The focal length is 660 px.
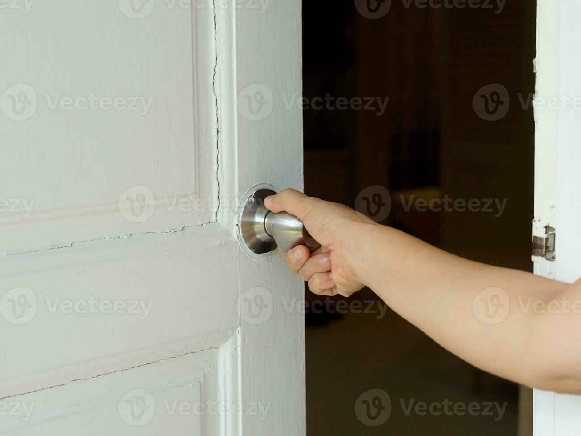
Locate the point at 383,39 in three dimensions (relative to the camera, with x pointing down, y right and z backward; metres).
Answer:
(-1.17, 0.61, -4.34)

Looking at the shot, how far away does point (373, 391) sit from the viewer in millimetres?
3198

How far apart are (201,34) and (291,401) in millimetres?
541

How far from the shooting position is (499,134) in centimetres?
381

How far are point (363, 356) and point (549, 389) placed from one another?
2967 mm

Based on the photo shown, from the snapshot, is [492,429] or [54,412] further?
[492,429]

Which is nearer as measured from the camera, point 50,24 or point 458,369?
point 50,24

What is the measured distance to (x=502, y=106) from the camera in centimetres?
384

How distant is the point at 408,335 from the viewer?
3.77 meters

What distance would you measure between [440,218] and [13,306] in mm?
3745

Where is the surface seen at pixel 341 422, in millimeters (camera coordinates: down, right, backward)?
(907, 225, -2949)

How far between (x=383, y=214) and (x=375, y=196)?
0.80 m

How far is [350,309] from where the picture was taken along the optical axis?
3.97m

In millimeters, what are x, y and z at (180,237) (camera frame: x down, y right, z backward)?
(25, -141, -848)

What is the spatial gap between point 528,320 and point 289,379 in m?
0.45

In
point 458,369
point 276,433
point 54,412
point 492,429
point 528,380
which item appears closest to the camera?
point 528,380

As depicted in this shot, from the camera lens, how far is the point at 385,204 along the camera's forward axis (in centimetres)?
413

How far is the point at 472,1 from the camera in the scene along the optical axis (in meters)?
3.78

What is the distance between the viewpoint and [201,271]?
863 mm

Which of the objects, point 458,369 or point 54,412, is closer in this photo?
point 54,412

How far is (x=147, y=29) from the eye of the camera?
31.2 inches

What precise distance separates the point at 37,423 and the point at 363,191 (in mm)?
3938

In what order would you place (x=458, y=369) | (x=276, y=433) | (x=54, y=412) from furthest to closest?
(x=458, y=369)
(x=276, y=433)
(x=54, y=412)
